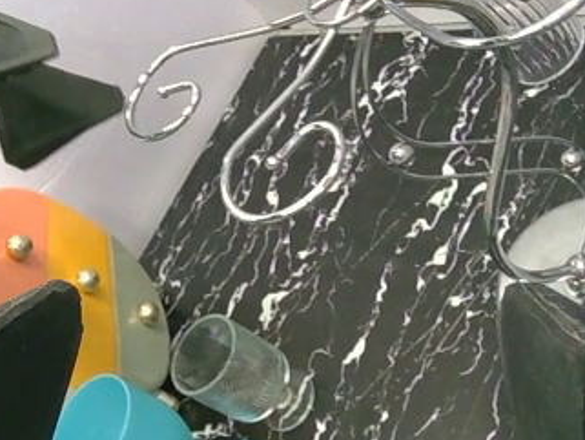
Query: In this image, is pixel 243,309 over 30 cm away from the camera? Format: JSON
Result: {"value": true}
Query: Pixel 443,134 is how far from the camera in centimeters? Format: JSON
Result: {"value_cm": 68.6}
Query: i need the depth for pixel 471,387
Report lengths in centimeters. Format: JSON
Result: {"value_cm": 53.3}
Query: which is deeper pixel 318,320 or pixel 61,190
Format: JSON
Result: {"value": "pixel 61,190"}
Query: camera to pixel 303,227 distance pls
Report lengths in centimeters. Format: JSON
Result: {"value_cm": 74.3}
